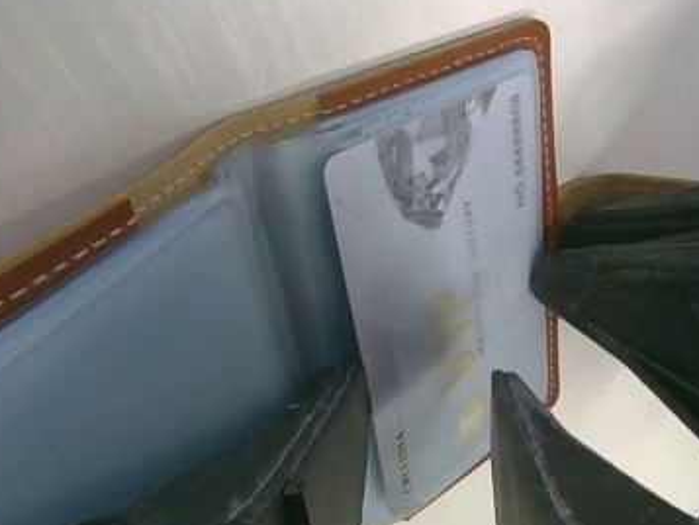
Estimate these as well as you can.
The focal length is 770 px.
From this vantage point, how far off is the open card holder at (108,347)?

4.6 in

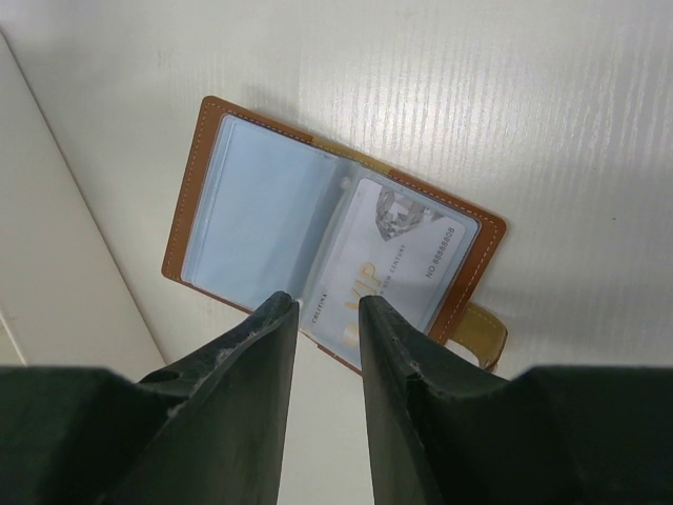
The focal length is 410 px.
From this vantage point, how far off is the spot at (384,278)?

7.8 in

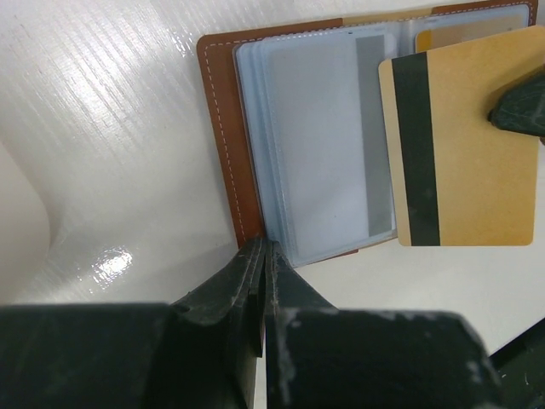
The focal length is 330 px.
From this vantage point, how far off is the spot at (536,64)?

4.4 in

